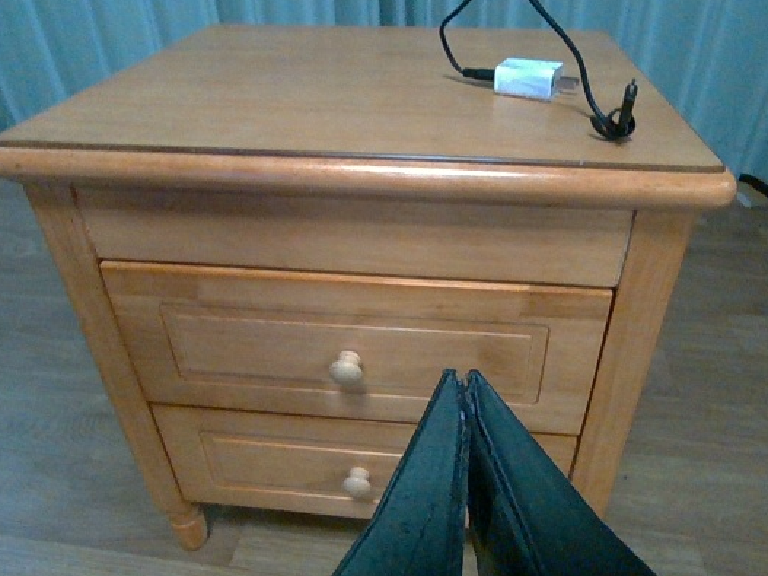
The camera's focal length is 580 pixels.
What depth does the camera see the drawer seen at (216,337) at?
Answer: 45.5 cm
Please tell me how long the drawer seen at (216,337) is.
Answer: 36.9 cm
How far off is the knob seen at (356,483) from whoever took this picture?
Answer: 51.8 cm
